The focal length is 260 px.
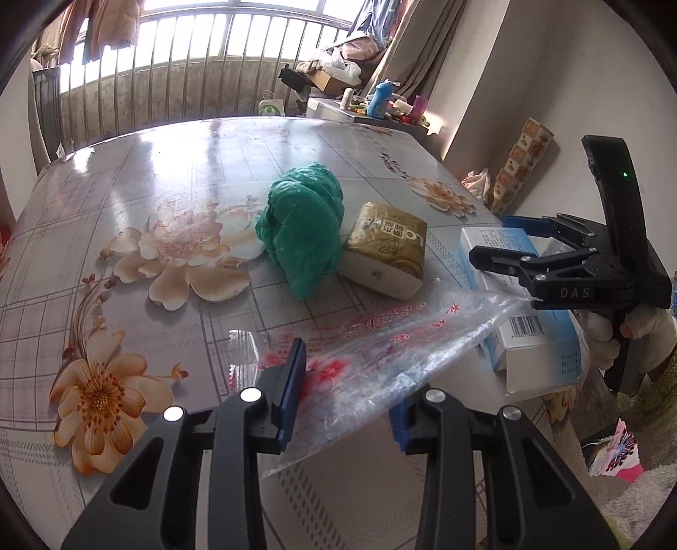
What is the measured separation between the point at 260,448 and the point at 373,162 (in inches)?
14.33

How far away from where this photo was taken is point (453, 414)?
0.06m

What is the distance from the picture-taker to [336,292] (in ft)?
0.55

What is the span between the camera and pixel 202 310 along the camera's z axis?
0.14 metres

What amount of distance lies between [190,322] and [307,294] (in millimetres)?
70

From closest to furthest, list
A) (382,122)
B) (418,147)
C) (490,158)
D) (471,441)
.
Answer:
(471,441) < (418,147) < (382,122) < (490,158)

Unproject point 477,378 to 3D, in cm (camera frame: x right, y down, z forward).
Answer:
(9.2, 6.2, 14.9)

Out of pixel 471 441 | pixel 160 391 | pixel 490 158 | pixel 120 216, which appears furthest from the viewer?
pixel 490 158

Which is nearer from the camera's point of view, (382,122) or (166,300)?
(166,300)

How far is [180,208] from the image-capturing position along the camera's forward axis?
0.19 metres

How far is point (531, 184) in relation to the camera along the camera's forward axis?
1.30m

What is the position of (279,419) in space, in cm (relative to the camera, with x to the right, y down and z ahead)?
(-1.7, 3.8, 6.7)

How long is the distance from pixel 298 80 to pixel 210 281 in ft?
5.96

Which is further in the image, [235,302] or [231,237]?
[231,237]

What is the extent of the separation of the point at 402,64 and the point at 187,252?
157.5 centimetres

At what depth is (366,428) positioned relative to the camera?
115 mm

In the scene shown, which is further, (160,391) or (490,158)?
(490,158)

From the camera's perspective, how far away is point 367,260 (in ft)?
0.52

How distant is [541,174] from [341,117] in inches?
53.33

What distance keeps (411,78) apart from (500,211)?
1034 millimetres

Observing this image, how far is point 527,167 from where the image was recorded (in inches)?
46.15

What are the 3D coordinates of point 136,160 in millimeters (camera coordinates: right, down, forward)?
(-251, -155, 223)

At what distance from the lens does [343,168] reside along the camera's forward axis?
0.983 feet
